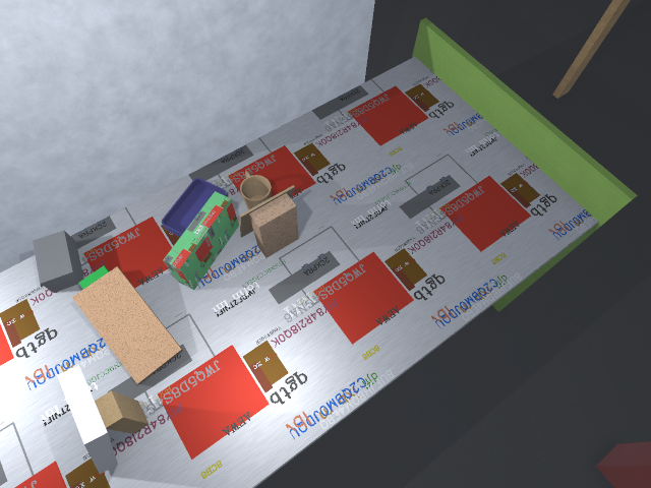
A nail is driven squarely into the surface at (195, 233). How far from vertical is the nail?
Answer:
0°.
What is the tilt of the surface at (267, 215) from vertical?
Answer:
89°.
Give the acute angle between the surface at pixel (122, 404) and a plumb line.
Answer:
1°.
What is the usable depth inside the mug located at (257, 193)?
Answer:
73 millimeters.
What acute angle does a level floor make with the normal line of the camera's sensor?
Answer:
63°.
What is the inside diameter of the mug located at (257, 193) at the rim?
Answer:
65 millimeters.
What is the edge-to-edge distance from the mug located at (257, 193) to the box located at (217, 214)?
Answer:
37 millimeters.
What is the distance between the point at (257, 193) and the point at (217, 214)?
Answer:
180 millimeters.
